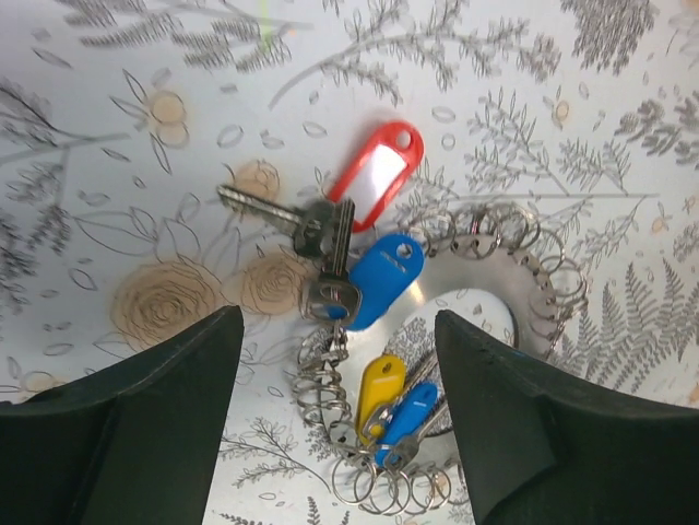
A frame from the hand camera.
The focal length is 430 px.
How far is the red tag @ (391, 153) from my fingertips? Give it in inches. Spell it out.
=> three inches
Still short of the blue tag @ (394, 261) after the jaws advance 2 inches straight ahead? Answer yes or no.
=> no
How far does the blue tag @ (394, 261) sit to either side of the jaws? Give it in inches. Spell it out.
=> right by one inch
